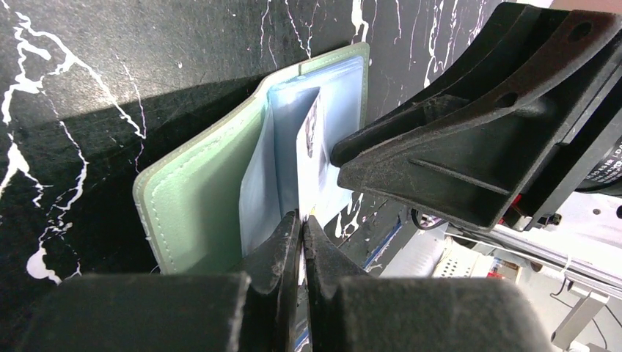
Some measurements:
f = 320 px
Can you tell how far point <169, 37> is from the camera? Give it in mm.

99 mm

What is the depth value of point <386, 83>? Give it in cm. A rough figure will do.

23 cm

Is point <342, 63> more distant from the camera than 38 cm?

no

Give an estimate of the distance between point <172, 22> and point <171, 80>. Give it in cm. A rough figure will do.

2 cm

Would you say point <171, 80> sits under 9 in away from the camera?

yes

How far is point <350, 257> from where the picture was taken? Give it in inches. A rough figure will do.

12 in

